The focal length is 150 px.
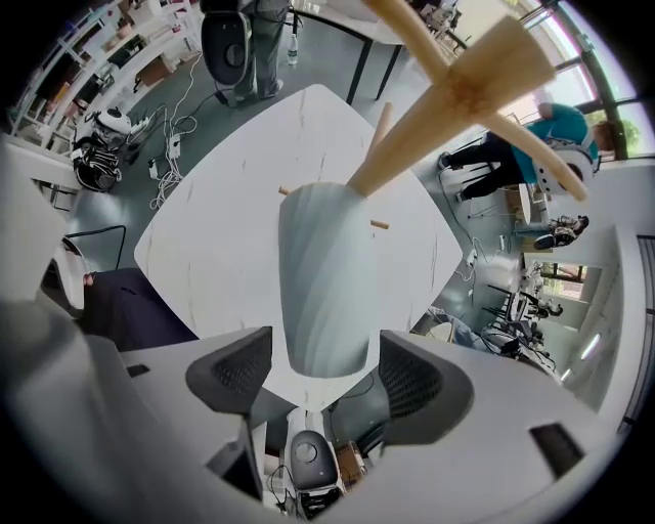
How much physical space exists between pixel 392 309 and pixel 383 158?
0.392 metres

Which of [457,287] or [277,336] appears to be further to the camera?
[457,287]

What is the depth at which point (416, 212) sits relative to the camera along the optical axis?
374 mm

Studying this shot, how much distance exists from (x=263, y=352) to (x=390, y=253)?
356 mm

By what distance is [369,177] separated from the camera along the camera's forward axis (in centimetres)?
8.9

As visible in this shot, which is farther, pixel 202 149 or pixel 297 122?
pixel 202 149

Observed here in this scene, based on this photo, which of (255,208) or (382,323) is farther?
(382,323)

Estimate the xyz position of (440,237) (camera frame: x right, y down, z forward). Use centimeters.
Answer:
(34.5, -5.9, 39.5)

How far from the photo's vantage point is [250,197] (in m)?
0.303

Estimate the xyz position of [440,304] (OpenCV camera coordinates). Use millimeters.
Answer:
(1304, 523, 1460)

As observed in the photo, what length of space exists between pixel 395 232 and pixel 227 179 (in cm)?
41.6

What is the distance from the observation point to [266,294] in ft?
1.057

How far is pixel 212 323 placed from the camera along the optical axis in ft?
0.991

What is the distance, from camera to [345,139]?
12.95 inches

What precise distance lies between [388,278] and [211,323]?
445 millimetres

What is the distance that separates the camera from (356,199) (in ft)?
0.339

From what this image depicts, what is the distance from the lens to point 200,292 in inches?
11.57

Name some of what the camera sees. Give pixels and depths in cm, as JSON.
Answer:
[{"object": "pale cup", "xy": [325, 287], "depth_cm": 8.9}]
